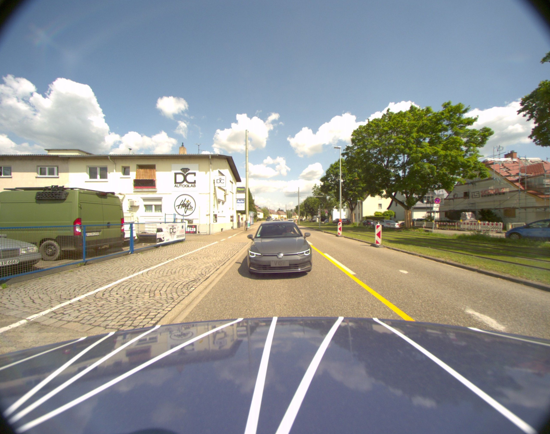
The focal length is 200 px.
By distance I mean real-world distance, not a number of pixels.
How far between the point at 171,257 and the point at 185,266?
177 cm

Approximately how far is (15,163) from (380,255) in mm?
30705

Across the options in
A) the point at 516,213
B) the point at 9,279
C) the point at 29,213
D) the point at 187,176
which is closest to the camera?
the point at 9,279

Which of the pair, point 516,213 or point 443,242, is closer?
point 443,242

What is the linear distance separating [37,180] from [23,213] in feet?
58.5

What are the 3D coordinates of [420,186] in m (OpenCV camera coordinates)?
(16.97, -3.59, 22.72)

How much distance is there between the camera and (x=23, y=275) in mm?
5199

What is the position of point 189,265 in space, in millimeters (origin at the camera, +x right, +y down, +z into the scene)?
(-2977, 1704, 6778)

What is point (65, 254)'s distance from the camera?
6672 millimetres

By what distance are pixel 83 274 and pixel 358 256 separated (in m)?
9.39

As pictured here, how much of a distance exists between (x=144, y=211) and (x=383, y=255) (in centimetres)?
1965

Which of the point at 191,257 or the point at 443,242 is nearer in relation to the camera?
the point at 191,257

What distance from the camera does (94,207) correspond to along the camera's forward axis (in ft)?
24.3

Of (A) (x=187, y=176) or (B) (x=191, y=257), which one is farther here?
(A) (x=187, y=176)

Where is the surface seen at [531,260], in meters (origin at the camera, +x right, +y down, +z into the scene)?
(9.94, 1.70, 7.50)

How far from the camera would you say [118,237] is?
741cm

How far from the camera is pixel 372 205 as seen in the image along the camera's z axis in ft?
196

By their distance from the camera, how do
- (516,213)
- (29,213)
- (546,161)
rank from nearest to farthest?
(29,213) → (516,213) → (546,161)

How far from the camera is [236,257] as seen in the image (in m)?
8.50

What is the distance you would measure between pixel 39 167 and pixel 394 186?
36.0 m

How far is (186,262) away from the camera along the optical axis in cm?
727

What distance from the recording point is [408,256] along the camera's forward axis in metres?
8.22

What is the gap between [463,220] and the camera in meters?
25.9
